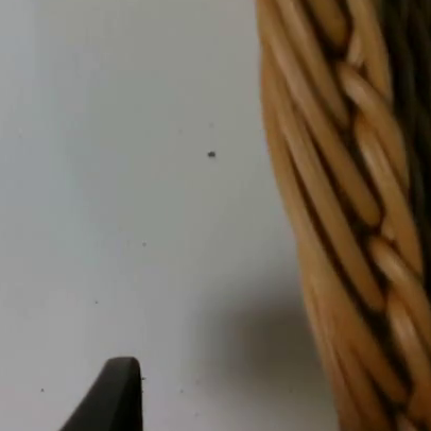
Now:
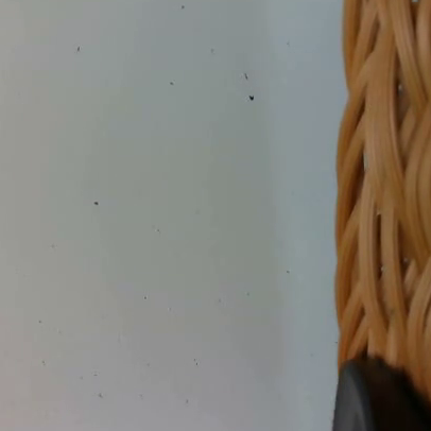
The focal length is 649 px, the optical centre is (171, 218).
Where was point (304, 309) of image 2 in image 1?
out of view
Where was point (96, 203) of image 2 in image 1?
[215, 153]
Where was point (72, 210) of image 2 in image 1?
[172, 175]
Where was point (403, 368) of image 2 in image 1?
on the gripper
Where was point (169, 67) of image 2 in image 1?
out of view
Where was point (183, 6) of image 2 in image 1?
out of view
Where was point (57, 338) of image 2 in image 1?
[182, 407]
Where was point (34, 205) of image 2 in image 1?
[99, 178]
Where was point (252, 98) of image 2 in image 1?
out of view
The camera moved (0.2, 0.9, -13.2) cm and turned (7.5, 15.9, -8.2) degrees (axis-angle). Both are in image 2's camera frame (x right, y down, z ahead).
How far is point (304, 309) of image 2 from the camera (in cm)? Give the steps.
Match in image 1: out of view, so can't triangulate
Depth by eye ≈ 32.5 cm
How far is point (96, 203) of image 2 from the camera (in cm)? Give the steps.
Match in image 1: (215, 153)
Lens distortion: small
Without the rotation = (215, 153) rotated by (-7.5, -15.9, 8.2) degrees = (36, 232)
Disparity in x = 36 - 96 = -60 px
Pixels from centre = 36 - 171 = -135 px
Depth = (focal length · move right - pixels from centre · move ahead) / disparity = (649 · 0.2 - (-135) · (-13.2)) / (-60) = (129.8 - 1782) / (-60) = -1652.2 / (-60) = 27.5 cm
